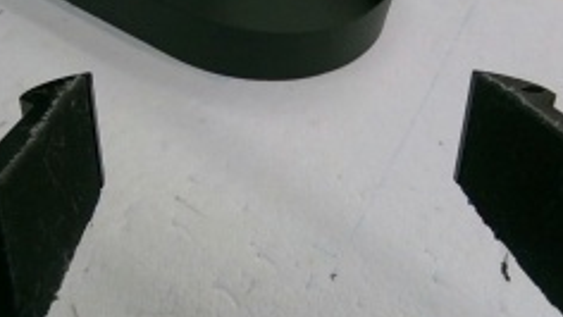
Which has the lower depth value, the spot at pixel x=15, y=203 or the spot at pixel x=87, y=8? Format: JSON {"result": "spot at pixel x=15, y=203"}
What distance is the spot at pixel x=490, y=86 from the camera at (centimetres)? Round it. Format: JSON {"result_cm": 10}
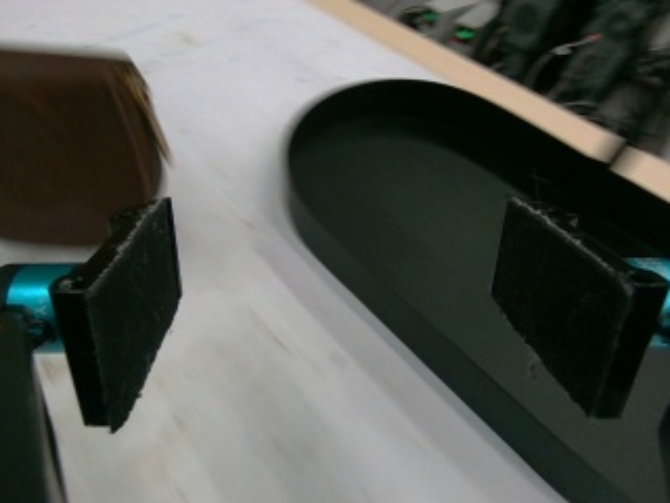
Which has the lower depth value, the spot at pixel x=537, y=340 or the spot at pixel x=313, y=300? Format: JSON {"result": "spot at pixel x=537, y=340"}
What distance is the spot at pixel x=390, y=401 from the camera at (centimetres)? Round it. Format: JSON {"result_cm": 20}
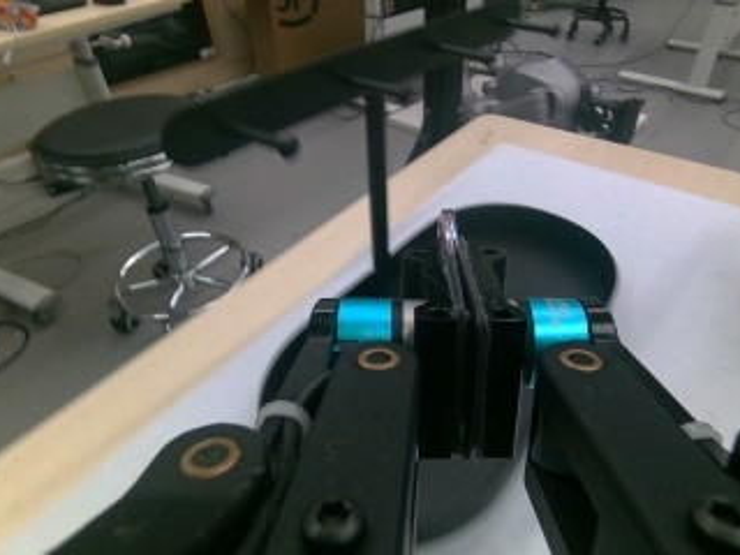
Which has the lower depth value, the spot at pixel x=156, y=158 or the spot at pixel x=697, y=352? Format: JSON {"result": "spot at pixel x=697, y=352"}
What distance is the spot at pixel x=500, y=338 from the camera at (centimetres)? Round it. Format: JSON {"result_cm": 8}
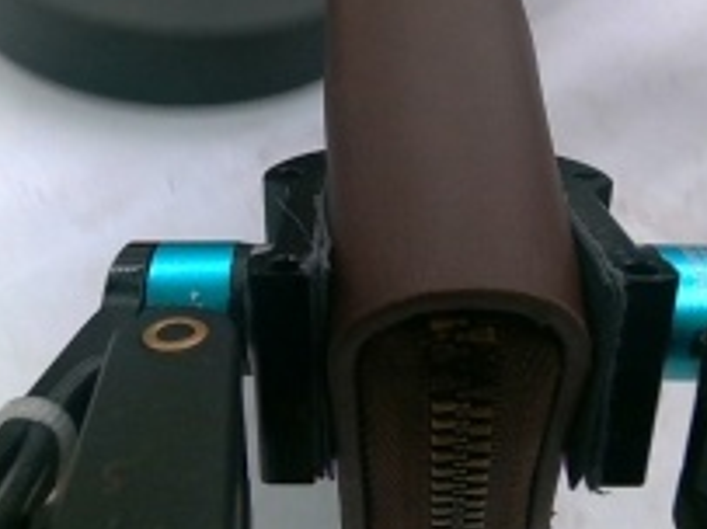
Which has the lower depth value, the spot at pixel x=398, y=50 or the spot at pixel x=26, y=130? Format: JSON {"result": "spot at pixel x=398, y=50"}
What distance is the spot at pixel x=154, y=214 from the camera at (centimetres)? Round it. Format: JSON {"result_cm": 21}
